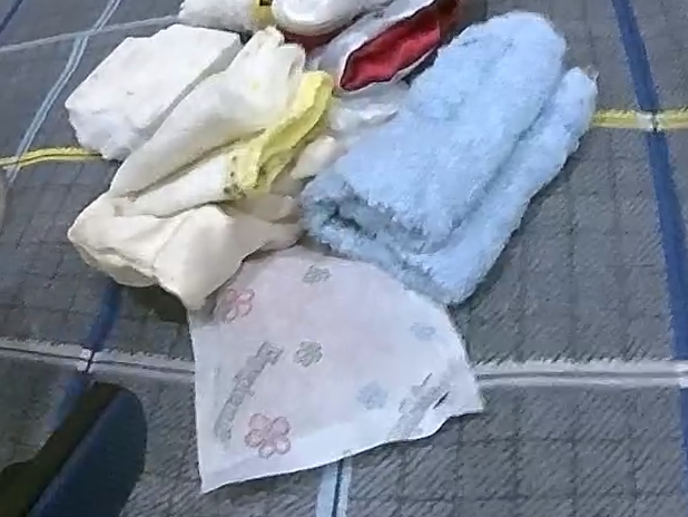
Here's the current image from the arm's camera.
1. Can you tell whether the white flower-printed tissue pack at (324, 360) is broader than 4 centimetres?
yep
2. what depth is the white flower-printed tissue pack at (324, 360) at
20 centimetres
